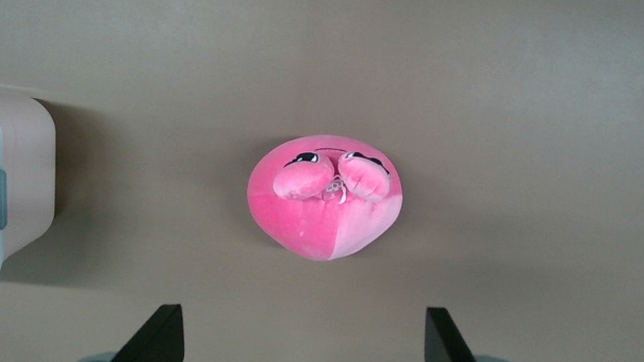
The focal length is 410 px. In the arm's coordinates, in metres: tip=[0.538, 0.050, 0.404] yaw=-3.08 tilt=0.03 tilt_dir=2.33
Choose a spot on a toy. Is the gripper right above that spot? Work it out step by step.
Toy: pixel (325, 199)
Spot straight below the gripper: (316, 193)
Gap right in the image ~ 0.008 m
Gap up in the image ~ -0.007 m
Image right, in the arm's axes = (cos(yaw), sin(yaw)) = (cos(-3.08), sin(-3.08)) = (-0.998, -0.062)
Image up, in the arm's axes = (-sin(yaw), cos(yaw)) = (0.062, -0.998)
Move = gap right * image right + gap up * image up = 0.008 * (-0.998, -0.062) + (-0.007) * (0.062, -0.998) = (-0.008, 0.006) m
New position = tip + move = (0.538, 0.050) + (-0.008, 0.006) = (0.530, 0.056) m
Distance to move = sqrt((-0.008)**2 + 0.006**2) = 0.010 m
Lined up (within 0.02 m)? 0.010 < 0.02, so yes
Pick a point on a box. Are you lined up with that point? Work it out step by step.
Box: pixel (19, 178)
Spot straight below the gripper: (316, 193)
Gap right in the image ~ -0.329 m
Gap up in the image ~ 0.009 m
Image right, in the arm's axes = (cos(yaw), sin(yaw)) = (cos(-3.08), sin(-3.08)) = (-0.998, -0.062)
Image up, in the arm's axes = (-sin(yaw), cos(yaw)) = (0.062, -0.998)
Move = gap right * image right + gap up * image up = -0.329 * (-0.998, -0.062) + 0.009 * (0.062, -0.998) = (0.329, 0.011) m
New position = tip + move = (0.538, 0.050) + (0.329, 0.011) = (0.867, 0.061) m
Distance to move = sqrt(0.329**2 + 0.011**2) = 0.329 m
Lined up (within 0.02 m)? 0.329 >= 0.02, so no
